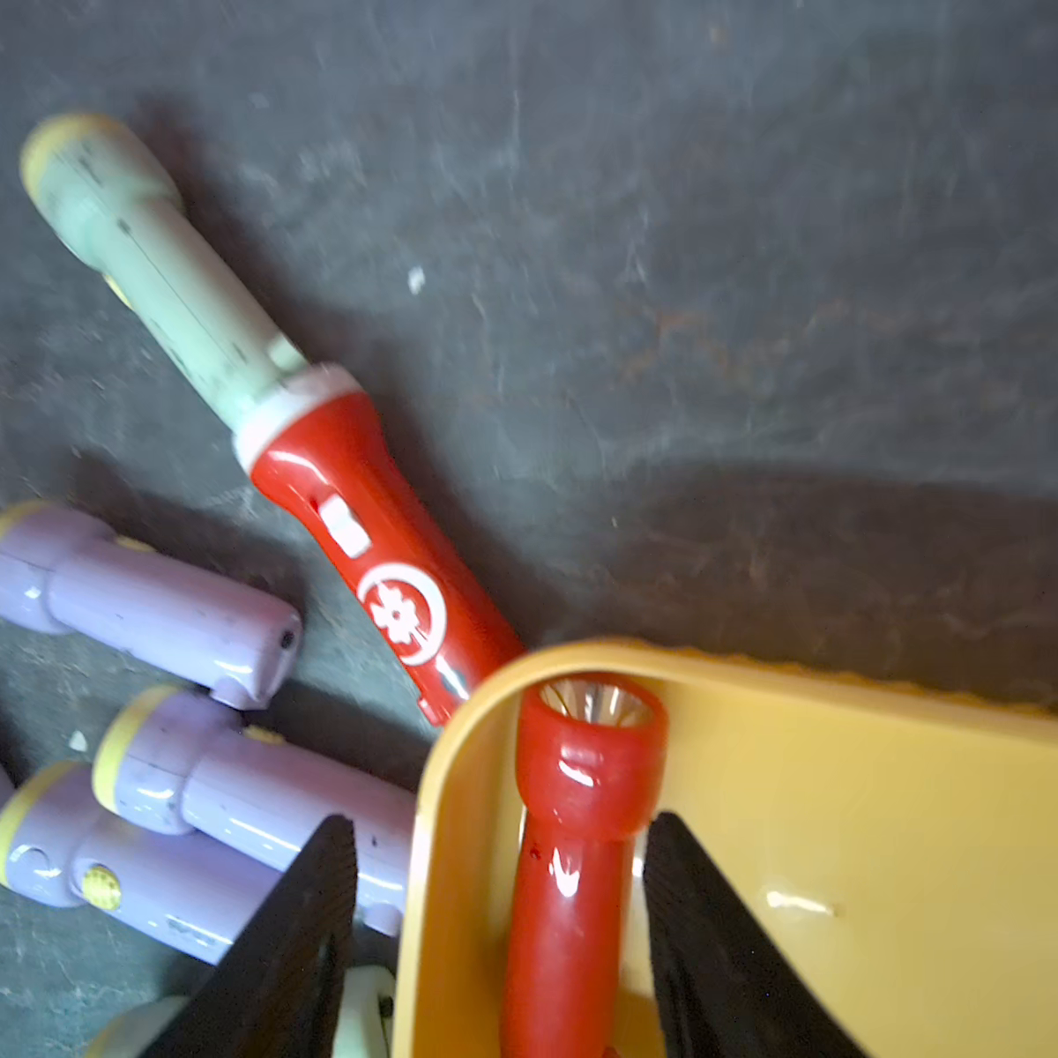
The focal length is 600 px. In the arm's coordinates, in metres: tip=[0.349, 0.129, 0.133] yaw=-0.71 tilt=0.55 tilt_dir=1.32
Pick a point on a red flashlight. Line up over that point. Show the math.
Red flashlight: pixel (592, 725)
Spot straight below the gripper: (563, 719)
Error right in the image ~ 0.008 m
Error up in the image ~ -0.001 m
Image right, in the arm's axes = (cos(yaw), sin(yaw)) = (cos(-0.71), sin(-0.71)) = (0.758, -0.652)
Image up, in the arm's axes = (-sin(yaw), cos(yaw)) = (0.652, 0.758)
Move = error right * image right + error up * image up = 0.008 * (0.758, -0.652) + (-0.001) * (0.652, 0.758) = (0.005, -0.006) m
Goal = tip + move = (0.349, 0.129) + (0.005, -0.006) = (0.354, 0.123) m
Distance to move = sqrt(0.005**2 + (-0.006)**2) = 0.008 m
Lined up before moving (within 0.02 m)? 0.008 < 0.02, so yes
